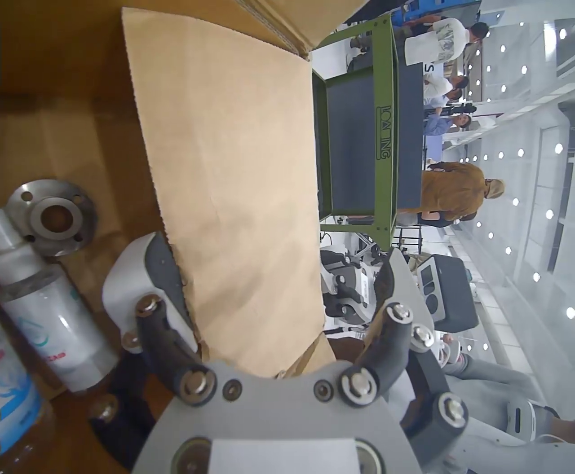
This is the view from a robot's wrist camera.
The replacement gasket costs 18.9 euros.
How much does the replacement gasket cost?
The replacement gasket costs 18.9 euros.

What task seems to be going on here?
A gripper appears to be handling the flap of a cardboard box.

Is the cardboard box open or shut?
Open

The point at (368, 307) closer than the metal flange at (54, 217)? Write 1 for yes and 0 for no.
0

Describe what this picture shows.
A gripper is at a cardboard flap beside some bottles and a round metal part with holes, with a green-framed table and people in a bright hall behind.

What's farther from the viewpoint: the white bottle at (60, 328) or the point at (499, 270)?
the point at (499, 270)

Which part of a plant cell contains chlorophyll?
The chloroplast

